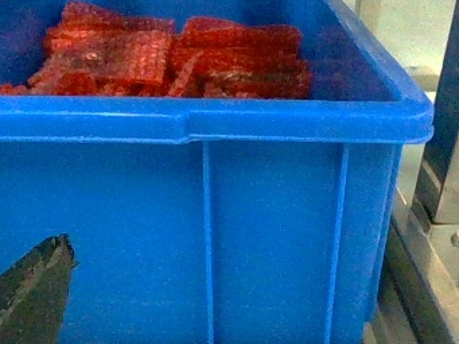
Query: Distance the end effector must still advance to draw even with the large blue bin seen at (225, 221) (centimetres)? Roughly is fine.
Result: 14 centimetres
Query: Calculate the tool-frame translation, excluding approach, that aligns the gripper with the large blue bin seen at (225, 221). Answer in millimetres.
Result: 17 millimetres left, 107 millimetres down
